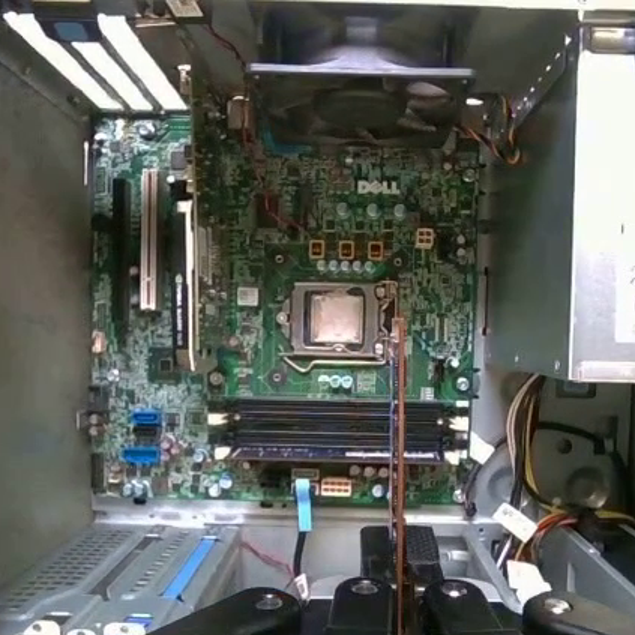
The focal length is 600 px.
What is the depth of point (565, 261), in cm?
24.4
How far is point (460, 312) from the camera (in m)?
0.378
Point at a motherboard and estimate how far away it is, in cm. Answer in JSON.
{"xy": [258, 263], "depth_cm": 37.8}
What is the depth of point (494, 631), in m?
0.099
